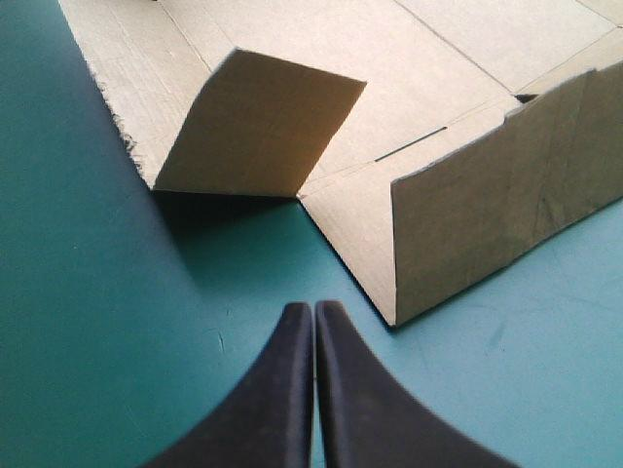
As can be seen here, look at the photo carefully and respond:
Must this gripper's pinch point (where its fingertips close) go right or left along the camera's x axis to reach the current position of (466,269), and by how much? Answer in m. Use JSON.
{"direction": "right", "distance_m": 0.085}

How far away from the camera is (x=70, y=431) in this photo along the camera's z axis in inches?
9.40

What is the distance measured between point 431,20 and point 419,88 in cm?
9.1

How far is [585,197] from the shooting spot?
0.293 meters

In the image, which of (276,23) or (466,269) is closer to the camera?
(466,269)

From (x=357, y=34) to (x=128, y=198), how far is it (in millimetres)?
239

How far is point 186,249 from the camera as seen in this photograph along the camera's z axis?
296 mm

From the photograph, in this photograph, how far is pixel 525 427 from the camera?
9.19 inches

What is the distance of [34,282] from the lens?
11.34 inches

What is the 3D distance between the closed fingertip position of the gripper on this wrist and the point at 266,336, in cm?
14.7

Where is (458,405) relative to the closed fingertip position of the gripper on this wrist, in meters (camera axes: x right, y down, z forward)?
(0.073, 0.065, 0.120)

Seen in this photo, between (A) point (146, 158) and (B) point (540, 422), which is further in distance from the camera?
(A) point (146, 158)

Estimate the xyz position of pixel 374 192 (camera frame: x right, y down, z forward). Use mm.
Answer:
(44, -12, 320)

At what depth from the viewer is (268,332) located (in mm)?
262

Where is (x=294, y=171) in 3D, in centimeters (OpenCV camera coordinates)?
(-0.8, -2.4, 29.2)

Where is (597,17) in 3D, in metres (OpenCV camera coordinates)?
(0.251, -0.168, 0.422)

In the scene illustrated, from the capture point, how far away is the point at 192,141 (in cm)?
24.7

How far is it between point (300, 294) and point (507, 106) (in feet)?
0.709

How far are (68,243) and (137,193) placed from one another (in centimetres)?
5.2

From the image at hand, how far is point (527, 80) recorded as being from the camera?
0.378m

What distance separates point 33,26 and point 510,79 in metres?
0.420

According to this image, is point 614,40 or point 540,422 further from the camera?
point 614,40

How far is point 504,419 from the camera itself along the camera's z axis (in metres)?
0.236

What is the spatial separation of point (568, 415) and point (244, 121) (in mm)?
216

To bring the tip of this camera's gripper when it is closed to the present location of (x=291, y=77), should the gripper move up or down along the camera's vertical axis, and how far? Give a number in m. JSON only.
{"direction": "up", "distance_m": 0.096}
